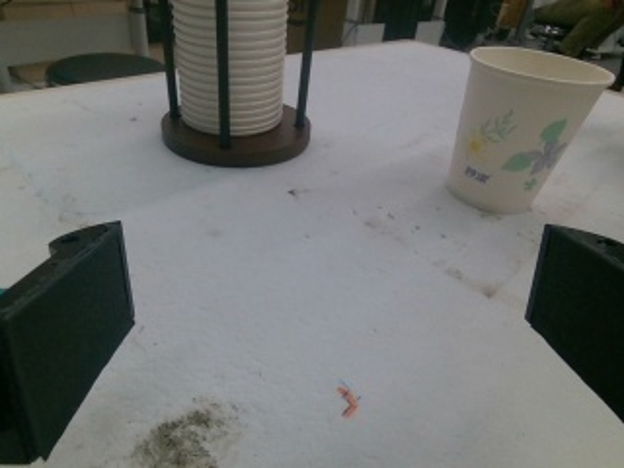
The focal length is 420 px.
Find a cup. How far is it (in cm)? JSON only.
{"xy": [533, 88], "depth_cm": 20.9}
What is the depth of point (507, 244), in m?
0.228
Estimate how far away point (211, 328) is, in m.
0.164
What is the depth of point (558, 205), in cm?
26.9
